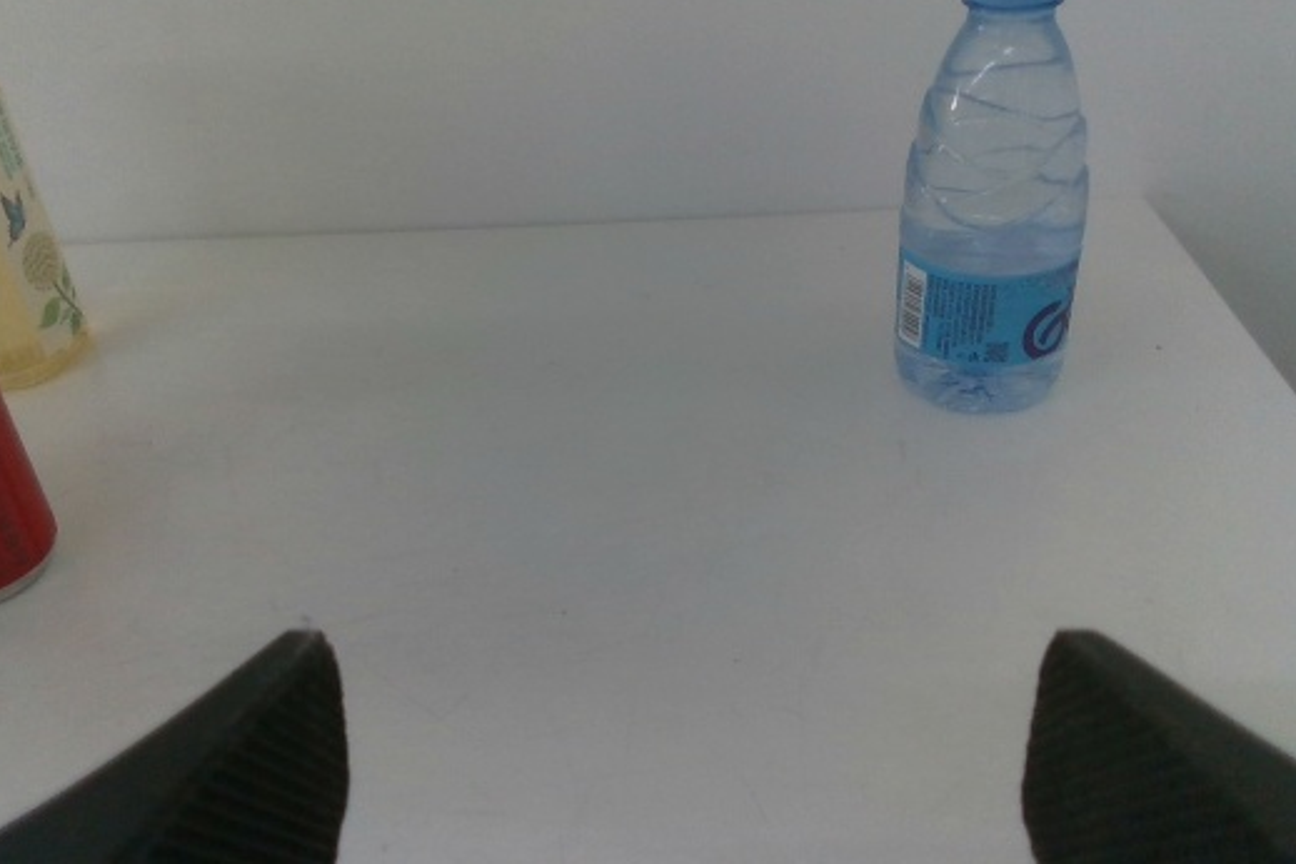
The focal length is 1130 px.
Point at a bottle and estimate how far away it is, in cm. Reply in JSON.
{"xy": [995, 168], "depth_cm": 39.3}
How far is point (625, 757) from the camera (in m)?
0.306
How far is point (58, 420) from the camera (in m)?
0.488
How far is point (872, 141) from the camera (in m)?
0.600
